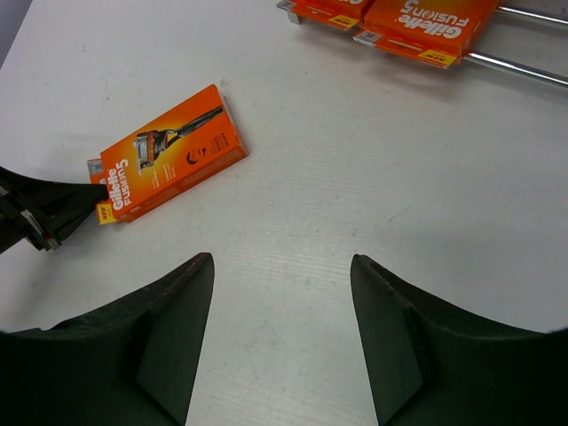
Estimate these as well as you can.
**Question:** Which object lies further away from the lens, the orange box at <169, 150> or pixel <27, 103>?
**Answer:** pixel <27, 103>

**Question:** Give an estimate of the distance between the orange box at <169, 150> and pixel <499, 333>. I need it in centimeters. A rough figure will do. Number only.
**Answer:** 40

**Question:** Report the point-to-point distance between pixel <27, 103> and pixel <100, 70>. I need it in centimeters. A rough figure will do. Number only.
**Answer:** 15

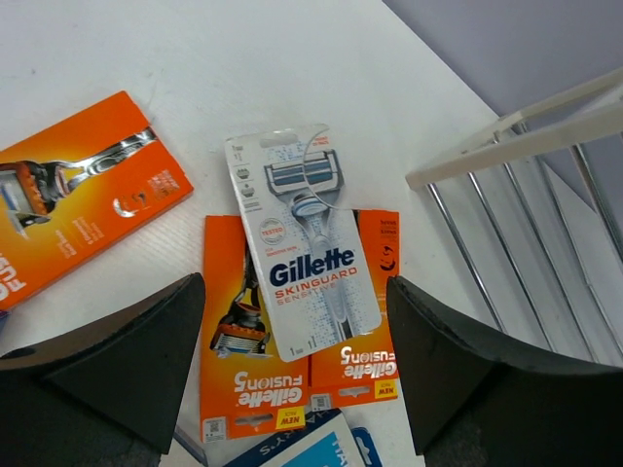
**Question:** Which object lies further away from the lens, the white pack at <303, 242> or pixel <435, 410>?
**Answer:** white pack at <303, 242>

**Question:** Give an estimate of the distance between pixel <378, 408> and the white pack at <303, 242>. I need it in centimeters. A rough figure will do. Number only.
**Answer:** 21

**Question:** Report the point-to-point distance between pixel <19, 193> and pixel <189, 351>. I need it in centimeters. A rough figure will do. Number only.
**Answer:** 25

